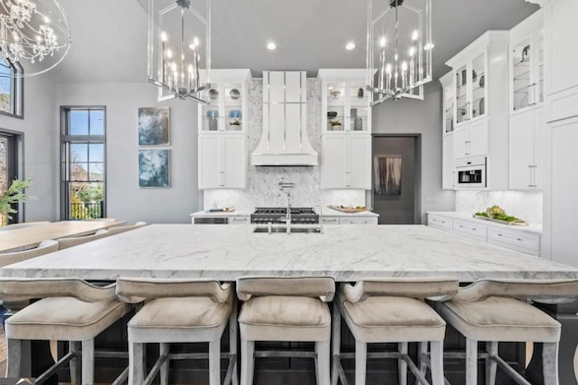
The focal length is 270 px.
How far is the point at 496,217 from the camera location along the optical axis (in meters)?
3.56

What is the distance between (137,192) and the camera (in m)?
5.01

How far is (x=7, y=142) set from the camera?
426cm

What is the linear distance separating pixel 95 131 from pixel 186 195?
212 cm

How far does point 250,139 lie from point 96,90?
3027 mm

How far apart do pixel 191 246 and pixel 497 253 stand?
1.98 meters

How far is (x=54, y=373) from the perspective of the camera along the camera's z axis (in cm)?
151

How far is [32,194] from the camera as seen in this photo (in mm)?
4589

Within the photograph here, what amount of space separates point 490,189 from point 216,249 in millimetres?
3810

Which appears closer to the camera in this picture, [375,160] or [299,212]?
[299,212]

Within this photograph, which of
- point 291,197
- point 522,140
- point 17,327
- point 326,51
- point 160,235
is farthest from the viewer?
point 291,197

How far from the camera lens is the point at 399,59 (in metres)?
4.09

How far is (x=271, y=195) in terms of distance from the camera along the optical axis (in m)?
4.86

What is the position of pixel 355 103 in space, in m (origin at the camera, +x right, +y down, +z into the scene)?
(1.15, -1.54, 4.62)

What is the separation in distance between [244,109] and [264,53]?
94 centimetres

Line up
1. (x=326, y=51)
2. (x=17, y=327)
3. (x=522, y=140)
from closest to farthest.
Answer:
(x=17, y=327) < (x=522, y=140) < (x=326, y=51)

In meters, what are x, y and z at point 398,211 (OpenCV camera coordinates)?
(2.08, 0.35, 5.15)

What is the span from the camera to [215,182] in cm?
452

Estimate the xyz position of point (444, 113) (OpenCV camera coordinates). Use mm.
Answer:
(2745, -1397, 4743)

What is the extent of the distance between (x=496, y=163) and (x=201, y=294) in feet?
13.5

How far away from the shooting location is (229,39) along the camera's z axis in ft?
12.1

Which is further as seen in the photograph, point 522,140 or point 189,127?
point 189,127

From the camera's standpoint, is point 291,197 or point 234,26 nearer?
point 234,26
